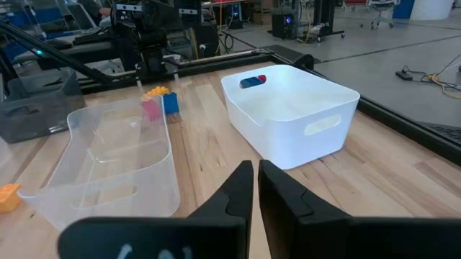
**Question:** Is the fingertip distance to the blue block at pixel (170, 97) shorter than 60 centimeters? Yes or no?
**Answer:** yes

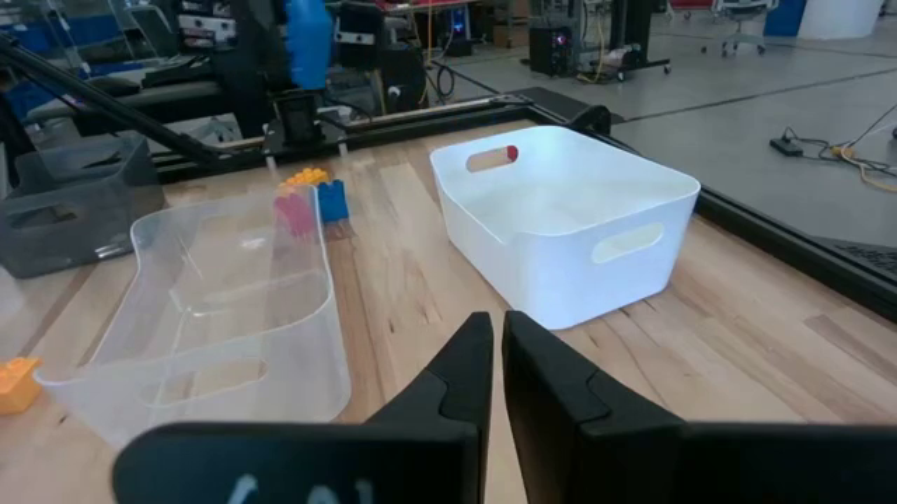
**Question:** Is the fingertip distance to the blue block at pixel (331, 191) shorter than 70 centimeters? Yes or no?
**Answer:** yes

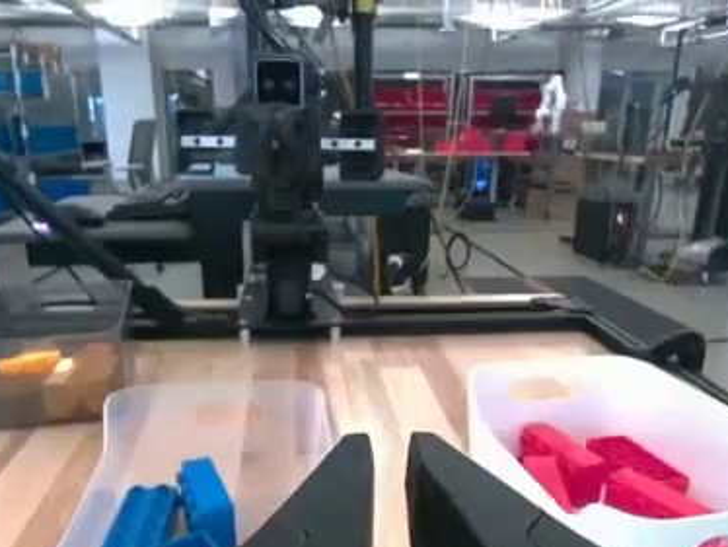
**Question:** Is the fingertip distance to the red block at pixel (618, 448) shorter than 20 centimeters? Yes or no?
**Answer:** no

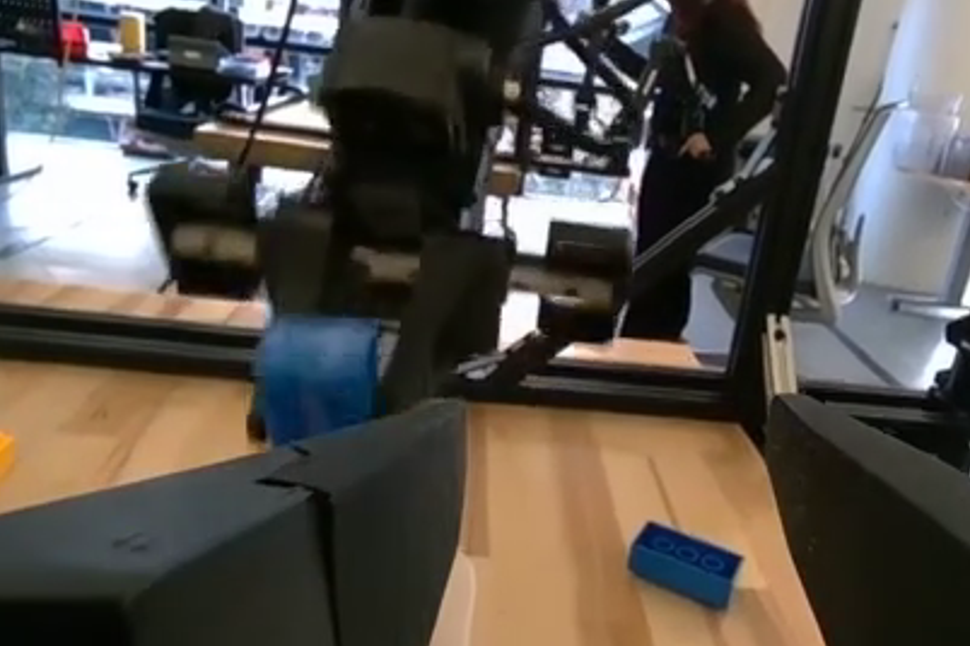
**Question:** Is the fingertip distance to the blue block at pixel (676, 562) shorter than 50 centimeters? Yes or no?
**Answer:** yes

